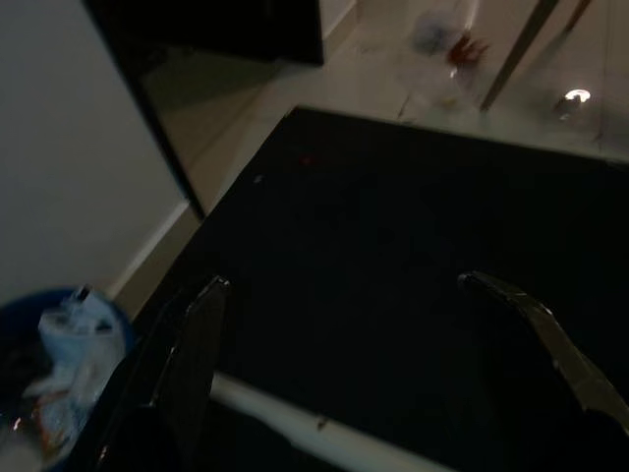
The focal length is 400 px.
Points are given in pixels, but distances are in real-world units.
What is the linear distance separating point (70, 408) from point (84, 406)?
2.9cm

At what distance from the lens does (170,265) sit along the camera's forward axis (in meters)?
0.972

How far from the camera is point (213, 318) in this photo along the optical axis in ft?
0.318

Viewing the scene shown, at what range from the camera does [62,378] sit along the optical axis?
1.897 feet

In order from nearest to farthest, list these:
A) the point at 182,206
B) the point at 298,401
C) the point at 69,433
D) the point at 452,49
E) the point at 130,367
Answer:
the point at 130,367
the point at 69,433
the point at 298,401
the point at 182,206
the point at 452,49

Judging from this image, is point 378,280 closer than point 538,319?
No

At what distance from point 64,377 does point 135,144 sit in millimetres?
458

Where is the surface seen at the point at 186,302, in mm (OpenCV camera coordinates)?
(-28, 14, 87)

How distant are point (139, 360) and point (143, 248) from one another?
0.908 m

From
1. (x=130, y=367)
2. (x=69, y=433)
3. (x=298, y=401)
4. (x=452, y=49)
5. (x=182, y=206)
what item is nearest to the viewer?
(x=130, y=367)

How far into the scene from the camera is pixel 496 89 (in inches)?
48.41

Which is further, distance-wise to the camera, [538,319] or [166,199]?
[166,199]

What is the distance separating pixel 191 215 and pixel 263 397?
475 mm

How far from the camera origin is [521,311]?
0.270 feet

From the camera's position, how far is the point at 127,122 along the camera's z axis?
78.7 cm

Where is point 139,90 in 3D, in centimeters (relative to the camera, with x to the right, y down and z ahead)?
(-35.1, -28.5, 78.7)

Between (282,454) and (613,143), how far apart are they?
1187 mm

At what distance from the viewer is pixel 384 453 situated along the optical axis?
2.362 feet

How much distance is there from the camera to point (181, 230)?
0.982 metres

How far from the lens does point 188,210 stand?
0.992m

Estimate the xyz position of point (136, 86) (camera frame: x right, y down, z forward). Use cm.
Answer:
(-35.2, -29.1, 77.8)

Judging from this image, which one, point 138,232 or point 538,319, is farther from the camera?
point 138,232

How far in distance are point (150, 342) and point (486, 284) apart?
0.249 ft
